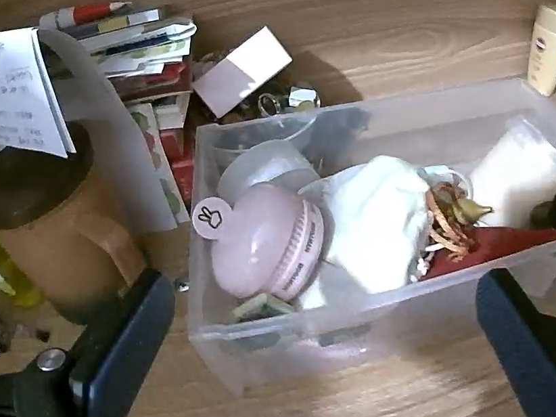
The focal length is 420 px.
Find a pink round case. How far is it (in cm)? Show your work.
Pixel: (268, 241)
Opposite edges: (245, 298), (293, 191)
Apparent size = √((293 − 245)² + (298 − 191)²) = 117 px
Physical size ≈ 5.6 cm
Depth = focal length × physical size ÷ apparent size = 420 × 5.6 ÷ 117 = 20.1 cm
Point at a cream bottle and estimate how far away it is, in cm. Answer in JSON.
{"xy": [548, 47], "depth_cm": 38.3}
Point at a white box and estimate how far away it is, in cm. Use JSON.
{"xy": [245, 69], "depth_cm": 29.6}
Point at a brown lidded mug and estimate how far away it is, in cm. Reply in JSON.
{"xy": [55, 225], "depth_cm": 18.6}
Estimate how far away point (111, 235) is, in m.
0.190
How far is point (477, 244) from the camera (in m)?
0.206
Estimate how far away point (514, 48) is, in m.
0.432
